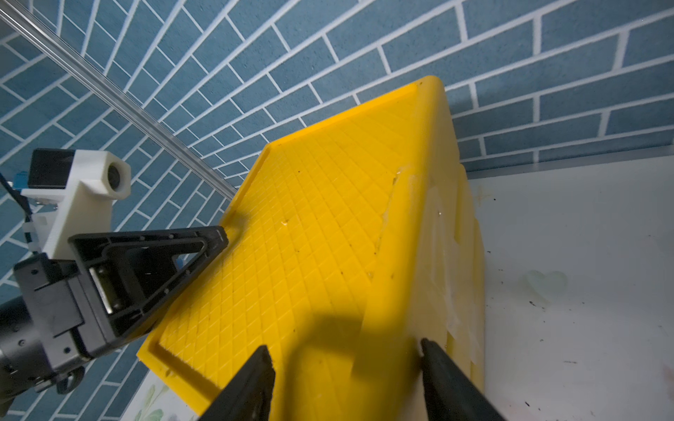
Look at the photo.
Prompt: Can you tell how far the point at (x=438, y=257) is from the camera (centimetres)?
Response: Around 11.5cm

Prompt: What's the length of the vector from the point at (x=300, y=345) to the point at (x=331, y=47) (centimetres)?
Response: Around 34.2cm

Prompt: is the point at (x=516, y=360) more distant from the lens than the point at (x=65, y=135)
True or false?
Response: False

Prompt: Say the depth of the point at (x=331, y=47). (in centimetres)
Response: Around 31.9cm

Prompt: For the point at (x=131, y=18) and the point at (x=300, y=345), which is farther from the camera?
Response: The point at (x=131, y=18)

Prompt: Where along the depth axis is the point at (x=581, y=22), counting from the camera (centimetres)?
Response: Around 22.4cm

